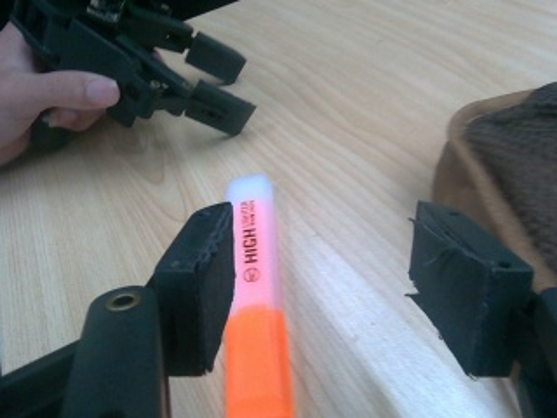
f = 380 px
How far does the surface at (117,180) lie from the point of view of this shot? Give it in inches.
Looks like 9.6 inches.

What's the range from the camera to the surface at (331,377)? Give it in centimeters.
Depth: 14.5 centimeters.

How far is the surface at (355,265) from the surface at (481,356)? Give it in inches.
Just about 4.0 inches.

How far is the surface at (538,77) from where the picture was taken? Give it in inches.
Around 9.7 inches.

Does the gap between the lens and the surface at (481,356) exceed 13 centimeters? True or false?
false

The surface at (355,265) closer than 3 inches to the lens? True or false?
false

